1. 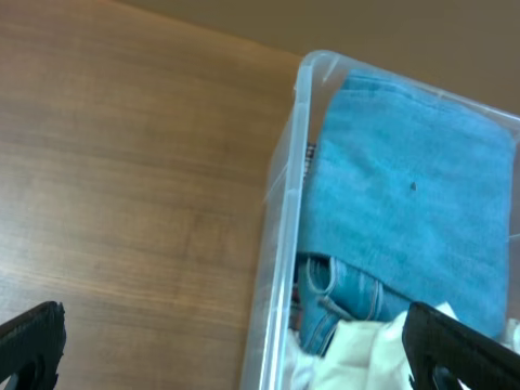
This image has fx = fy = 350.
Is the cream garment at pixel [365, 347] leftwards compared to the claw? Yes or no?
No.
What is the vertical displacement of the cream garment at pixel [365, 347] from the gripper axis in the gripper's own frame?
0.115 meters down.
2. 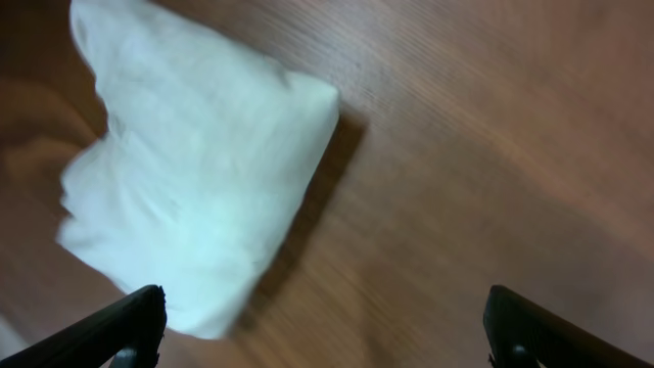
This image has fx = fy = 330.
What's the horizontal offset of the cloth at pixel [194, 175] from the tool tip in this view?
0.076 meters to the left.
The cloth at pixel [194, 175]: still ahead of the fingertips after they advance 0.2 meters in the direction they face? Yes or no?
No.
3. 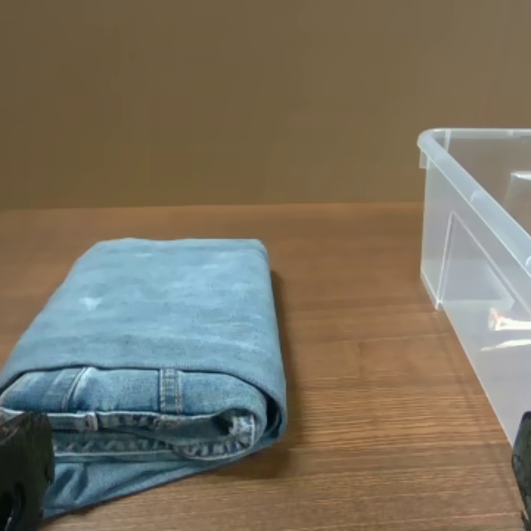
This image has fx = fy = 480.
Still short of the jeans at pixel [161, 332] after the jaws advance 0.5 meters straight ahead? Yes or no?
No.
